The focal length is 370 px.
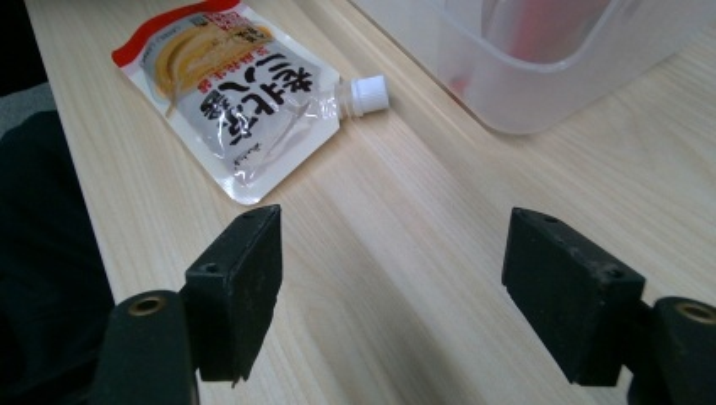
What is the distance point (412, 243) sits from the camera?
16.1 cm

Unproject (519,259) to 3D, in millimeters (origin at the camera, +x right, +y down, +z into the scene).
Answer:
(40, 14, 91)

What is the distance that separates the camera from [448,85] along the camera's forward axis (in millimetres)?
190

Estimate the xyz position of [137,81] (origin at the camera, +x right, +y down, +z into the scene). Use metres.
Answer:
(-0.135, -0.074, 0.224)

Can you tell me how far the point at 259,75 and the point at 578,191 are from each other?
0.171 m

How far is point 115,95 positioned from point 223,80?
0.088 metres

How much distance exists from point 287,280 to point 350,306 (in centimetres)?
3.0

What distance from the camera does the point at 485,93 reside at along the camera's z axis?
162mm

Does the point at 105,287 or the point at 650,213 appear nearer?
the point at 650,213

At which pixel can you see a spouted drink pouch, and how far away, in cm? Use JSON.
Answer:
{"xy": [235, 93], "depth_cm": 19.7}

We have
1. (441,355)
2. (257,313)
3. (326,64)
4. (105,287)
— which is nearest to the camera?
(257,313)

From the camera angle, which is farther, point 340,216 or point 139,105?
point 139,105

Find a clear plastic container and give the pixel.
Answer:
(541, 102)

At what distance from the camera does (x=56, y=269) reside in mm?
243

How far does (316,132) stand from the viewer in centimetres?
18.8

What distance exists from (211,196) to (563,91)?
16.7cm

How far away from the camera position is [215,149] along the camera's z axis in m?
0.191

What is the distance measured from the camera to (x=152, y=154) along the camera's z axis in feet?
0.672

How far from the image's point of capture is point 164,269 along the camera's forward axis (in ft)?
0.553
